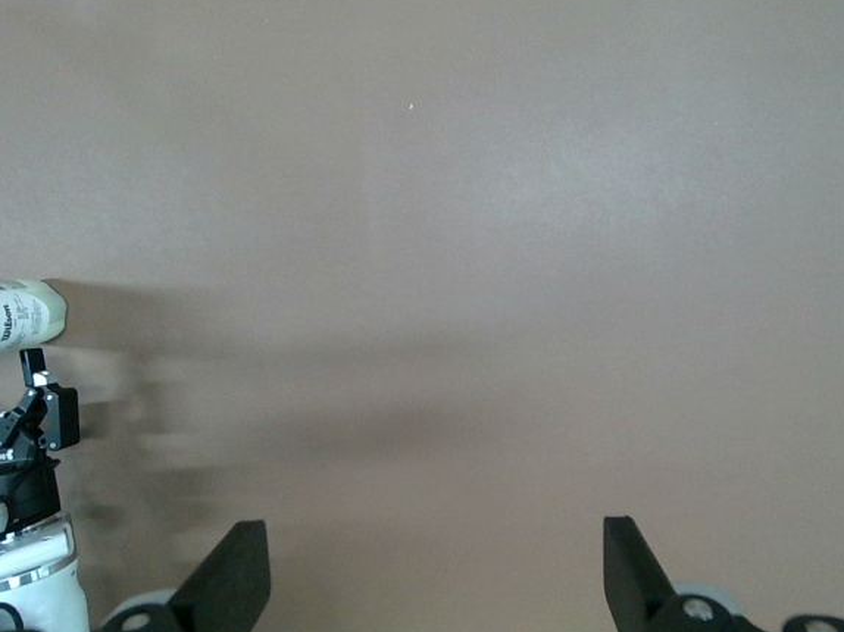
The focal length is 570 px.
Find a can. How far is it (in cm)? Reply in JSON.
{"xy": [31, 313], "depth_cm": 57.3}
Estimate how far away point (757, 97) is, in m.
0.579
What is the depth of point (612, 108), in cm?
58.4
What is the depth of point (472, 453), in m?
0.637
